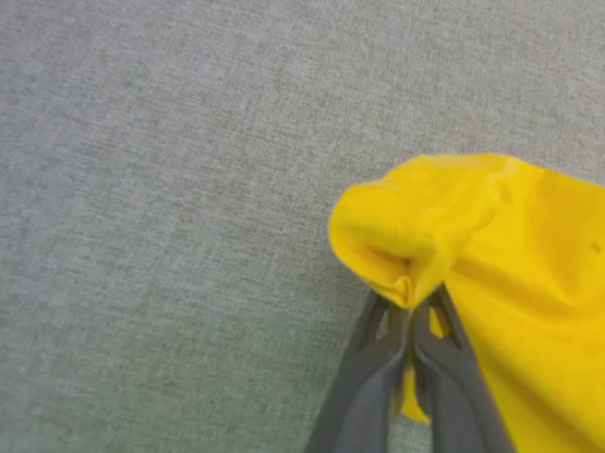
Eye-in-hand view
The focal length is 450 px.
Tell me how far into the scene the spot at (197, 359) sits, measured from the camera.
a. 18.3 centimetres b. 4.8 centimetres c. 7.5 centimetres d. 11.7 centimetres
d.
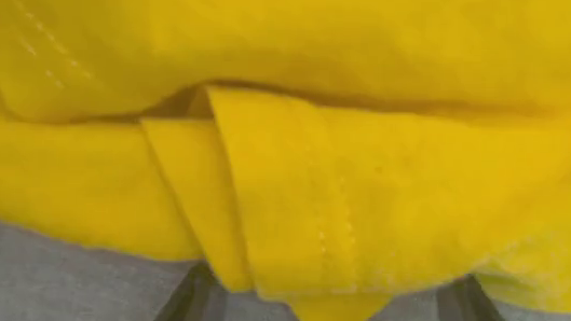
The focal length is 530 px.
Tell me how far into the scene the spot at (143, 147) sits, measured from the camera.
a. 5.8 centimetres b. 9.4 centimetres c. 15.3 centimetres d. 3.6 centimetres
b.
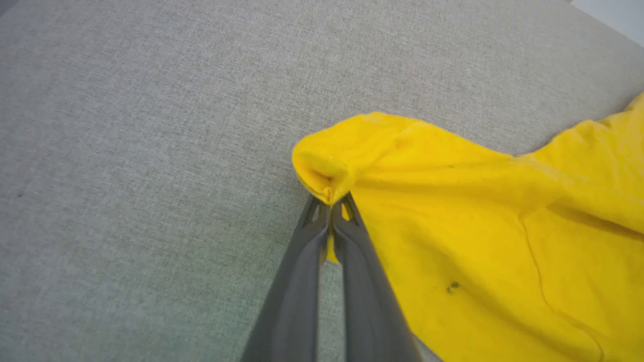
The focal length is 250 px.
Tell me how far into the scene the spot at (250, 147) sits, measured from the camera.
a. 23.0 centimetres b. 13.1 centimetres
b.
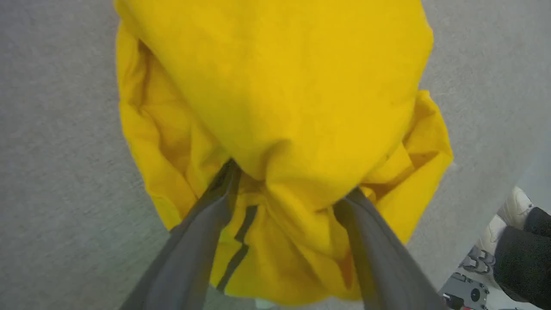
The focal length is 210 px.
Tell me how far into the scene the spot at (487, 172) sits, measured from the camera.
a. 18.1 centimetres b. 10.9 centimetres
a.
